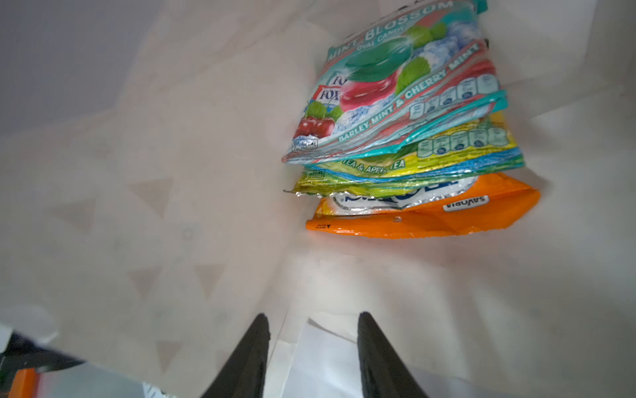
Query: Find the depth of the spot at (372,209). Roughly is fine.
Result: 157 mm
Query: The spot at (391,337) vs the spot at (506,130), which is nearer the lens?
Result: The spot at (506,130)
Query: Distance of the spot at (349,127) from the lens? Roughly is fine.
Result: 163 mm
Query: Figure out the depth difference between the spot at (443,19) and the closer spot at (374,329)
Roughly is fine.
Result: 63 mm
Query: Could you estimate how far the spot at (367,92) is from the camera? Roughly is fine.
Result: 161 mm
Query: how far the spot at (349,127) from the spot at (506,130)
Roughly is fine.
Result: 89 mm
Query: What is the direct line distance between the spot at (367,92) and the spot at (374,329)? Roughly is fine.
Result: 142 mm
